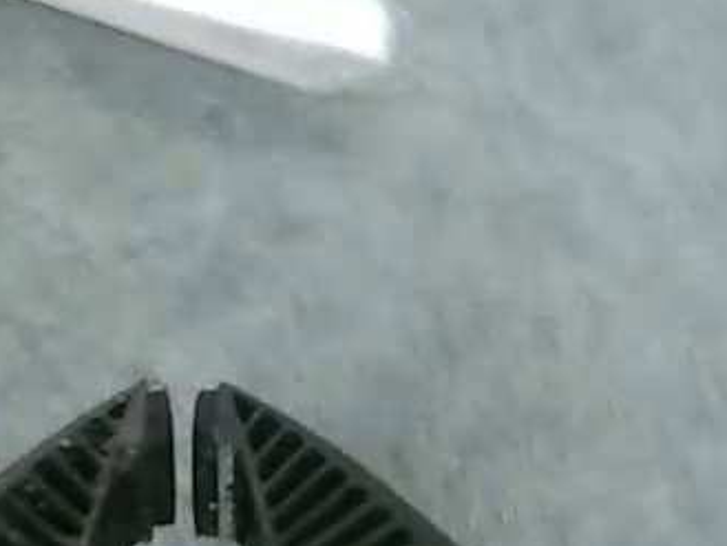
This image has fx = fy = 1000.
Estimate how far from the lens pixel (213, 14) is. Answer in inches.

about 7.4 inches

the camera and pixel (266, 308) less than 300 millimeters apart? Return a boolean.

true

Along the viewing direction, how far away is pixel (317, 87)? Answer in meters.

about 0.218 meters

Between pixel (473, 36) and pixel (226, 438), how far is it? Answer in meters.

about 0.154 meters

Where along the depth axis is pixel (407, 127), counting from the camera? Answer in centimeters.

about 22.9 centimeters

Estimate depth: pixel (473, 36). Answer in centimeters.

about 24.5 centimeters

